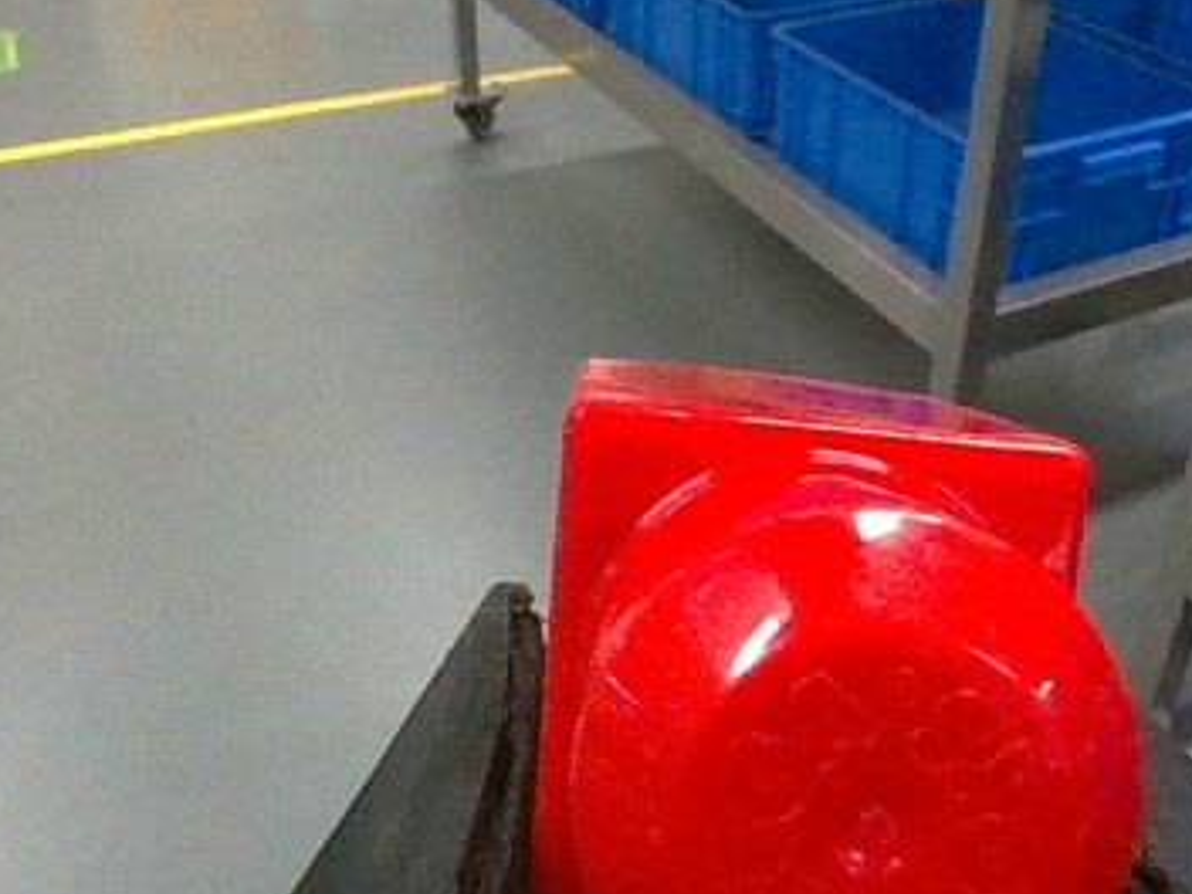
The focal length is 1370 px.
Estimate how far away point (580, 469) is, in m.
0.08
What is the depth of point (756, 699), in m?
0.06
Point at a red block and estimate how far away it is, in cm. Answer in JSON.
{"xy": [838, 756], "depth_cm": 6.2}
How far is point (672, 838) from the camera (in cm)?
6.3
